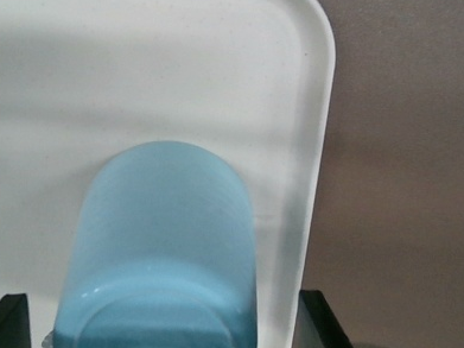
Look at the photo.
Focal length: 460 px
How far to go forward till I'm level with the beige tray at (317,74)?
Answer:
3.0 cm.
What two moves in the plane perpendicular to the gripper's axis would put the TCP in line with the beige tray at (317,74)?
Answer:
6.0 cm to the right, 8.2 cm up.
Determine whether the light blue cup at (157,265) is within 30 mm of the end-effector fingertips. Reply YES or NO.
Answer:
NO.
